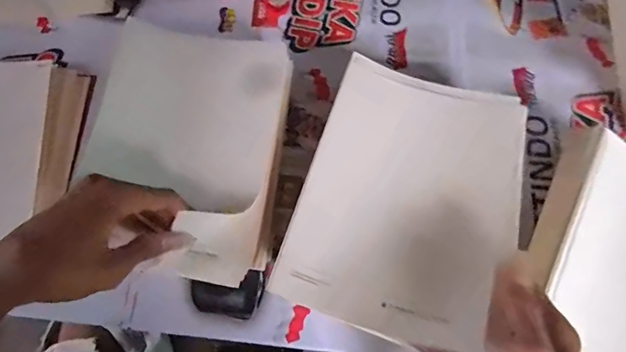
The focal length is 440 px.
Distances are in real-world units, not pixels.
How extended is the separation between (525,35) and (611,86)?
0.341ft

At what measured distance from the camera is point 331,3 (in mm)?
527

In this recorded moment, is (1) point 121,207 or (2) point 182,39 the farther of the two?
(2) point 182,39

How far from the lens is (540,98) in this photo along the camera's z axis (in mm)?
501

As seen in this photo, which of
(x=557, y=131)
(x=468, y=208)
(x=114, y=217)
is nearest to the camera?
(x=114, y=217)

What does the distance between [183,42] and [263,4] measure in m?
0.15

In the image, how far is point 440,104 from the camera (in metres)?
0.42

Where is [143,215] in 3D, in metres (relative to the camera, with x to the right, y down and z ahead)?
(-0.126, 0.029, 0.319)

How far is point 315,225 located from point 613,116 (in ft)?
1.16

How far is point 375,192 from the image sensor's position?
0.39 meters

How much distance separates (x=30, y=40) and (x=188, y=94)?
256 mm

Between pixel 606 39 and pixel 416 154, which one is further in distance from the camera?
pixel 606 39

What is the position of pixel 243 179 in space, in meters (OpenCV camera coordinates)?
(-0.062, 0.003, 0.385)

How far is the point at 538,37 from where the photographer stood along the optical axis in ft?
1.72

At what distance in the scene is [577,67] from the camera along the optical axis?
0.52m

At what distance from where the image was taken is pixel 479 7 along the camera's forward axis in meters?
0.53

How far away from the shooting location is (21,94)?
0.48m

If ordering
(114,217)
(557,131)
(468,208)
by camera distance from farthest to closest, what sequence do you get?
(557,131)
(468,208)
(114,217)

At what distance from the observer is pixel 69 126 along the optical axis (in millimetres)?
463

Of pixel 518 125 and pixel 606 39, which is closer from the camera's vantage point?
pixel 518 125

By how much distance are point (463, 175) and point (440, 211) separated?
0.127ft

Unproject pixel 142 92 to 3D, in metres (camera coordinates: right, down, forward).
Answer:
(-0.158, -0.077, 0.389)

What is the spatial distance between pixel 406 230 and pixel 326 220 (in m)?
0.07
